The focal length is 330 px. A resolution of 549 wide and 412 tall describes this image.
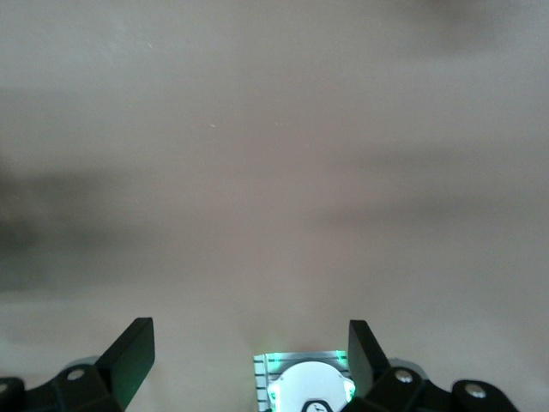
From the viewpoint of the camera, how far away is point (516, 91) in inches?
20.22

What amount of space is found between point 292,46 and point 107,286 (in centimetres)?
54.3

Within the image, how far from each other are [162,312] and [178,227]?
0.195 meters

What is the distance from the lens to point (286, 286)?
640 millimetres

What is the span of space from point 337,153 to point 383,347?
43.1cm

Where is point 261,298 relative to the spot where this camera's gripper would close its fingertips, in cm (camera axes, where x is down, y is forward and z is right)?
(11.8, 48.5, -1.9)

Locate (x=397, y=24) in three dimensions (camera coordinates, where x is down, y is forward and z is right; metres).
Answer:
(-0.266, 0.479, 0.176)

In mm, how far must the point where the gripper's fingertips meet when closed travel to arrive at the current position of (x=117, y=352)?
65

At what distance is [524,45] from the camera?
0.491 meters

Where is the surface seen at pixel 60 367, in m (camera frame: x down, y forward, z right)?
(0.345, 0.707, -0.465)

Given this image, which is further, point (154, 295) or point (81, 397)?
point (154, 295)

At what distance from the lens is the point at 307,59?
49.5 cm

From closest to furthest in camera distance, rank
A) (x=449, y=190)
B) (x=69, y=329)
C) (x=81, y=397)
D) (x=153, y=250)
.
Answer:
(x=81, y=397) < (x=449, y=190) < (x=153, y=250) < (x=69, y=329)

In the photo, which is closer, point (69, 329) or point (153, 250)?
point (153, 250)

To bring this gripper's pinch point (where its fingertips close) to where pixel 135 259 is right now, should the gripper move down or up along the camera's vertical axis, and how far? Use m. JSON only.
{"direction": "down", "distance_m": 0.037}

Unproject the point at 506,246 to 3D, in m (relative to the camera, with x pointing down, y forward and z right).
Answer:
(0.073, 0.612, 0.428)

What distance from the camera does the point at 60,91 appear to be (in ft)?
1.663

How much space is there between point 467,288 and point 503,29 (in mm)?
452

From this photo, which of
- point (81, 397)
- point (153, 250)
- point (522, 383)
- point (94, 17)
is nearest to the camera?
point (81, 397)

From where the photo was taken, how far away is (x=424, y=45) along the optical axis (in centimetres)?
48.9

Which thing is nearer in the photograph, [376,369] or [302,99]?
[376,369]

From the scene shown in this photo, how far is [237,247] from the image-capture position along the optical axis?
0.608m

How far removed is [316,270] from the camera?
2.058 feet

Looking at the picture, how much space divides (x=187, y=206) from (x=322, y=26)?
0.356m

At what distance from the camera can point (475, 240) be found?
1.991 feet

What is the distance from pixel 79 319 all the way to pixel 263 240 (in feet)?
1.358

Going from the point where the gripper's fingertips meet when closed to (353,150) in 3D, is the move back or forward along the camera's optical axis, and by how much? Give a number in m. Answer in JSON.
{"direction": "forward", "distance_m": 0.382}
